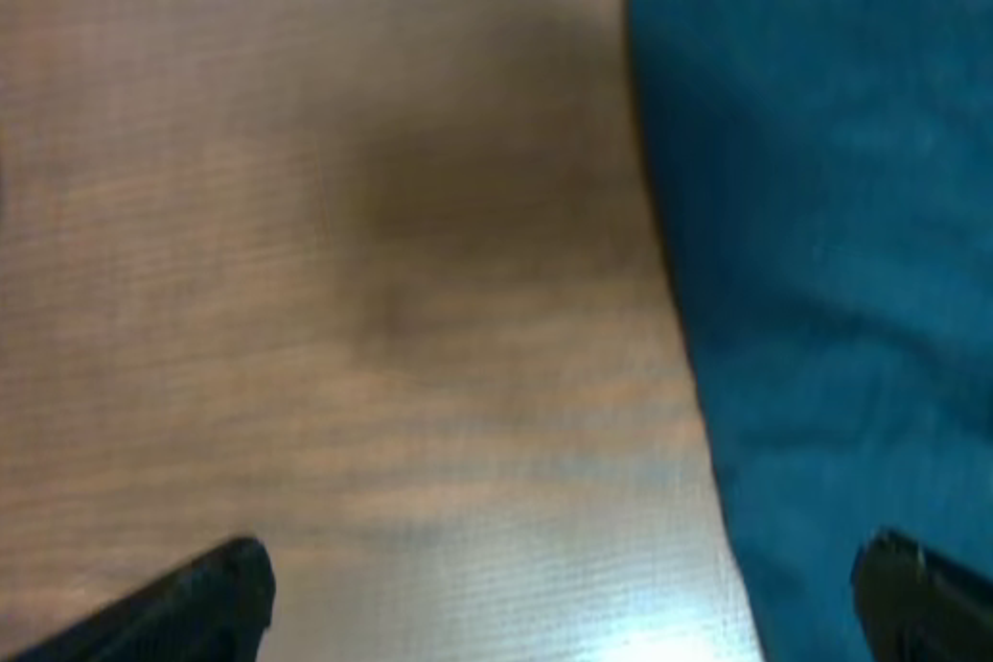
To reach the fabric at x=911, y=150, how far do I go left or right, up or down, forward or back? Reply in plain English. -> 11.8 centimeters to the right, 3.9 centimeters up and 14.7 centimeters forward from the fingertips.
